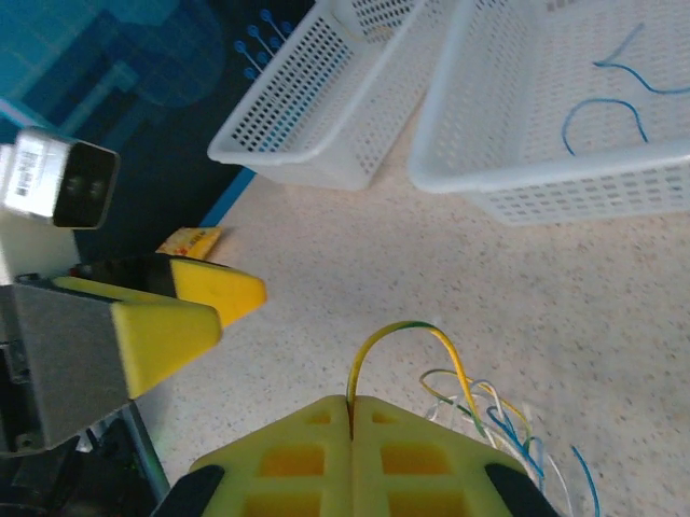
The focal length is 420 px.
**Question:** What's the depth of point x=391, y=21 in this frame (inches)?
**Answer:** 24.6 inches.

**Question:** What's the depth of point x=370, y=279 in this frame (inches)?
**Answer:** 16.6 inches.

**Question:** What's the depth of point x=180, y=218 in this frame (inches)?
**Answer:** 28.7 inches.

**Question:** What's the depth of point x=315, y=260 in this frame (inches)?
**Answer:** 19.3 inches.

